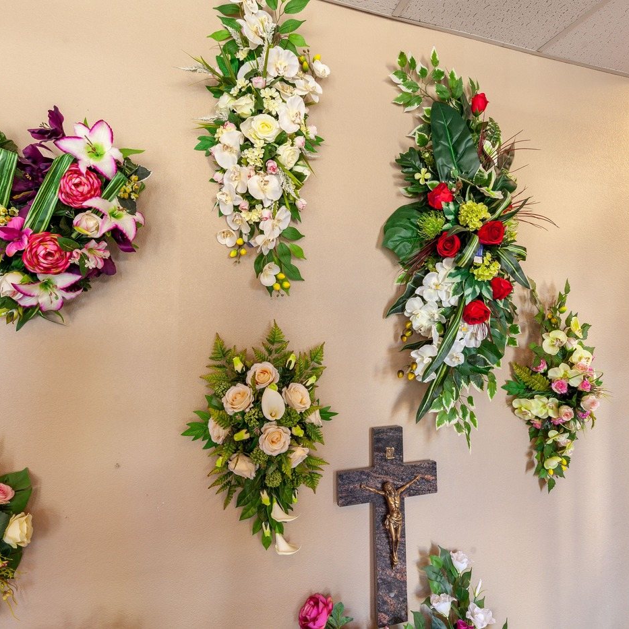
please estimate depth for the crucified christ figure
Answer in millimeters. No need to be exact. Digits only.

1165

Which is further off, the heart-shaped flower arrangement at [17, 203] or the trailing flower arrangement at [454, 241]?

trailing flower arrangement

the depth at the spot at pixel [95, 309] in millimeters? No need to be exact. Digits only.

1018

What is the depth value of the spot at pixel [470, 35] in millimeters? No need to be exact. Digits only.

1286

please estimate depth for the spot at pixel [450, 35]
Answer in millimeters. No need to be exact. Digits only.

1284

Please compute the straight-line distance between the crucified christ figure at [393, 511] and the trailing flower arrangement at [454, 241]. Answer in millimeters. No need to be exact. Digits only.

636

